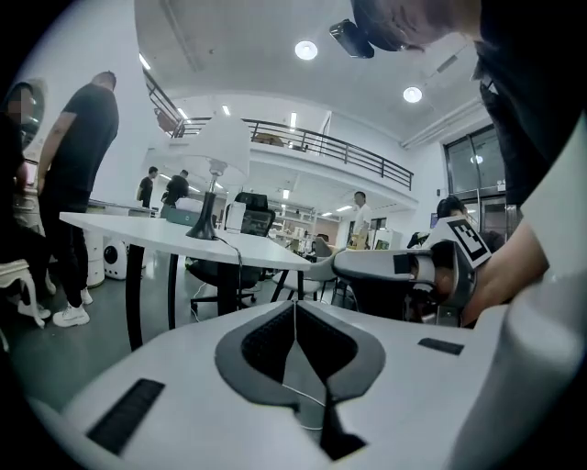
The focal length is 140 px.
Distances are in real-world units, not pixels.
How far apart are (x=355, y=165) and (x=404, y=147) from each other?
2.515m

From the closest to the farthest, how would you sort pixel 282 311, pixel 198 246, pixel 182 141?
1. pixel 282 311
2. pixel 198 246
3. pixel 182 141

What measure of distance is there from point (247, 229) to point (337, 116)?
455.5 centimetres

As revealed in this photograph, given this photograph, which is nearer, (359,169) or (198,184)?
(359,169)

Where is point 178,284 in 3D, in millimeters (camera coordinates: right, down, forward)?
(-1288, 560, 1257)

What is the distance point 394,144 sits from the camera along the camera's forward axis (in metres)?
3.597

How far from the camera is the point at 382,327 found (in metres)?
0.058

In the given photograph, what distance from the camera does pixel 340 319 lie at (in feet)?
0.232

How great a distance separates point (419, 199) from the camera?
133.60 inches

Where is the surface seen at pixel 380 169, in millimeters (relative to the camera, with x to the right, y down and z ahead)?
(2592, -1937, 3502)

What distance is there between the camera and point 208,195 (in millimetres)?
344

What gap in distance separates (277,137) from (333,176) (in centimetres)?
186.5

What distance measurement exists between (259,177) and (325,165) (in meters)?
1.867

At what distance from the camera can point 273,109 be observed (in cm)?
333.9

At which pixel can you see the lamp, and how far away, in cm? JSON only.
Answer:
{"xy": [218, 146], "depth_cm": 27.7}

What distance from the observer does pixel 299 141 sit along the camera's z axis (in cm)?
332.5

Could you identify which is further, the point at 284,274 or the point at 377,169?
the point at 377,169

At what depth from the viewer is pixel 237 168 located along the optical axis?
313 mm
